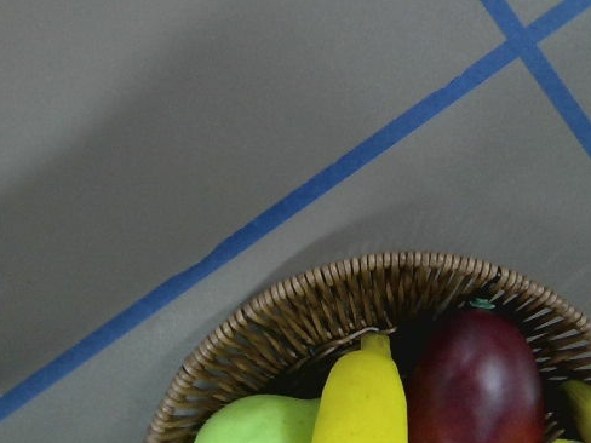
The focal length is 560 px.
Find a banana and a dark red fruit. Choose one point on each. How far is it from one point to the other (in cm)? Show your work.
Banana: pixel (359, 436), depth ≈ 19.6 cm
Dark red fruit: pixel (475, 397), depth ≈ 21.5 cm
Difference in the image plane ≈ 4.7 cm
Depth difference = 21.5 - 19.6 = 1.9 cm
Straight-line distance = √(difference in the image plane² + depth difference²) = √(4.7² + 1.9²) = 5.1 cm
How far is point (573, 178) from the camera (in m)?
0.277
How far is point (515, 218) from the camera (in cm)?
27.8
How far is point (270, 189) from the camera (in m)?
0.276
